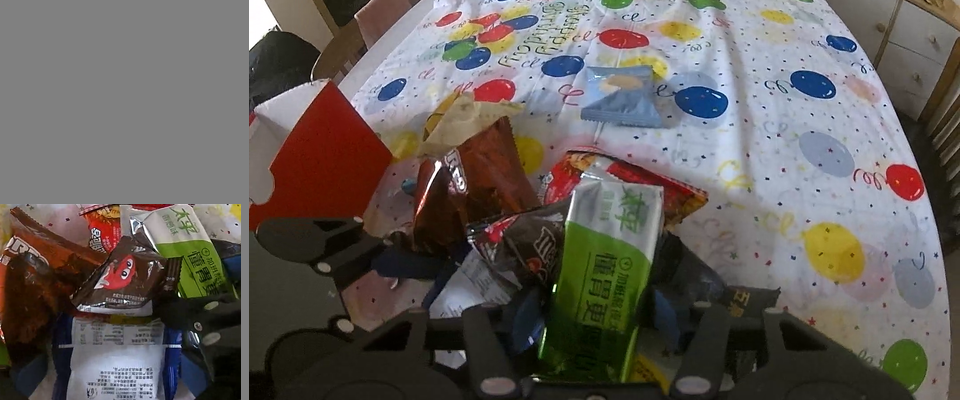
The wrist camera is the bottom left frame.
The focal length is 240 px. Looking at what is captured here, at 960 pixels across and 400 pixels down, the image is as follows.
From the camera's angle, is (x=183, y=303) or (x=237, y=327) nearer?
(x=237, y=327)

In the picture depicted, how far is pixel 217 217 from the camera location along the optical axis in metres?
0.231

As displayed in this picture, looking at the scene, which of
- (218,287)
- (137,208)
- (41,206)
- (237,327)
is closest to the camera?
(237,327)

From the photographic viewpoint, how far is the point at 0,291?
125 millimetres

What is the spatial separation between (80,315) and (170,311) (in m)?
0.053

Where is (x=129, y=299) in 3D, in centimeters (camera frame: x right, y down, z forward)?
(0.5, -0.2, 13.4)

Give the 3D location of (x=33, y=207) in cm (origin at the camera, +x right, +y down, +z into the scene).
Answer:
(-8.2, -8.8, 20.7)

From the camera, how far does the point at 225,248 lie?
0.597ft

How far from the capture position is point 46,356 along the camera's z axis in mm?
145

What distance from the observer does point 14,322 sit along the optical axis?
13.1 cm

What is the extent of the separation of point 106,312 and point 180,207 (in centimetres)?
9.5

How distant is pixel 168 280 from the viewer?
0.138 meters

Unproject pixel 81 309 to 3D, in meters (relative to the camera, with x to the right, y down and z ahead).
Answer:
(-0.023, 0.005, 0.139)

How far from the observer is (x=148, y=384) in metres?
0.139

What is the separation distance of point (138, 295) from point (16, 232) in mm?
80

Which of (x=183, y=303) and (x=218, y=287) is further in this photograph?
(x=218, y=287)

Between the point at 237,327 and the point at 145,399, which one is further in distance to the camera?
the point at 145,399

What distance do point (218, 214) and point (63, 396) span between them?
0.227m

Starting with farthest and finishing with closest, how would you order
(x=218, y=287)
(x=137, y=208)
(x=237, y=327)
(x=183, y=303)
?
(x=137, y=208), (x=218, y=287), (x=183, y=303), (x=237, y=327)

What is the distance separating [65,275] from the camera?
13.8 centimetres

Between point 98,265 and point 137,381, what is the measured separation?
7.3cm

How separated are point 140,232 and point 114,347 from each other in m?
0.077

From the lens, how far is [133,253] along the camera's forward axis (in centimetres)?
14.1
